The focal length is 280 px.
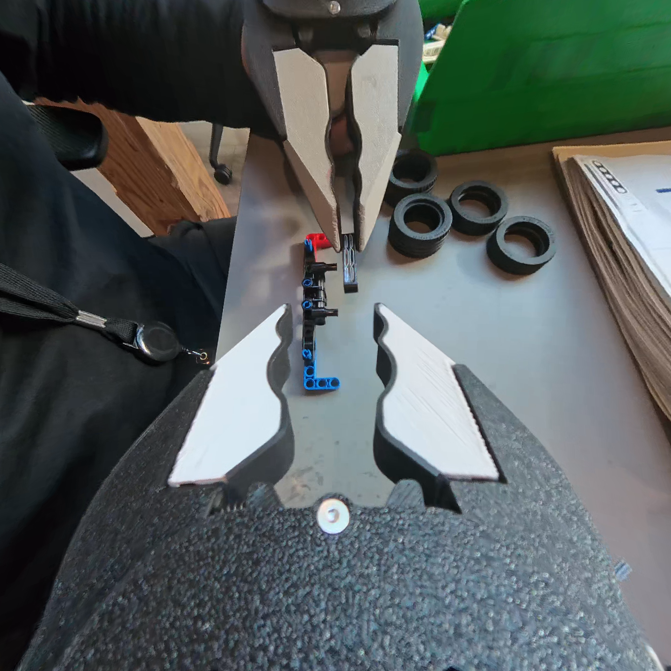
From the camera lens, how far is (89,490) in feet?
0.552

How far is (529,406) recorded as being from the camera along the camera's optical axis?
0.177 metres

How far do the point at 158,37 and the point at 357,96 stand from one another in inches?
7.84

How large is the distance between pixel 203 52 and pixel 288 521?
0.323 meters

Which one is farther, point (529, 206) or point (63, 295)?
point (529, 206)

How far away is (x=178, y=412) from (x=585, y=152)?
1.129 feet

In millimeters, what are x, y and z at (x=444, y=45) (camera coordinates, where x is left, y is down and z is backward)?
(-65, -172, -167)

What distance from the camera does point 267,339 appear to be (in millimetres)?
107

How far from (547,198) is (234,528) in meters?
0.298

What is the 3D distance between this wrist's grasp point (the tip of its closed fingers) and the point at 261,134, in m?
0.217

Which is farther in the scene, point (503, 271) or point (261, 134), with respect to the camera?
point (261, 134)

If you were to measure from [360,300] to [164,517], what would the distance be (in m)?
0.171

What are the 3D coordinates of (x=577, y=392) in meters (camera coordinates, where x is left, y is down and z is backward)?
(-0.153, 0.036, -0.178)

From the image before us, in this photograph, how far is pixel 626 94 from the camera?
0.211m

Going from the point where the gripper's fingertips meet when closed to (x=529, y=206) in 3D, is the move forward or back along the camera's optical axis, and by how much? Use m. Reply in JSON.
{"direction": "forward", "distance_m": 0.073}

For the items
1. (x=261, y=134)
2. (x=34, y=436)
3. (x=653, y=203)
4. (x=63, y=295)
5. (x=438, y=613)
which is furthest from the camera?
(x=261, y=134)

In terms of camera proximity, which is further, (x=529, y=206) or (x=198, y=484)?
(x=529, y=206)

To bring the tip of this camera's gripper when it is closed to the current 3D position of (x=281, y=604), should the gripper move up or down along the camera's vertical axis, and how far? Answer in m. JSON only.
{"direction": "down", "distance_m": 0.054}

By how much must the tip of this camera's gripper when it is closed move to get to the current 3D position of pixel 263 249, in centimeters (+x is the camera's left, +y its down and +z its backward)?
(5.7, -5.4, -7.1)

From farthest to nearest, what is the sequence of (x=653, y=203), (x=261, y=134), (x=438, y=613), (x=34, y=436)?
(x=261, y=134) > (x=653, y=203) > (x=34, y=436) > (x=438, y=613)

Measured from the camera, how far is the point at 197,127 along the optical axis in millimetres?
1255

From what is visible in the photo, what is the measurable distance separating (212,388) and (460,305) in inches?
6.92

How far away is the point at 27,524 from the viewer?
146 millimetres

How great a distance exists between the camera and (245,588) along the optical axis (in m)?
0.043

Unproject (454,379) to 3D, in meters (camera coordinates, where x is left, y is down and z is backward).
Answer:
(-0.038, 0.014, -0.089)

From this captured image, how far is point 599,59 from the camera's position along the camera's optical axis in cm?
18.3

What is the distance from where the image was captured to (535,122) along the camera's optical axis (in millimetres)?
224
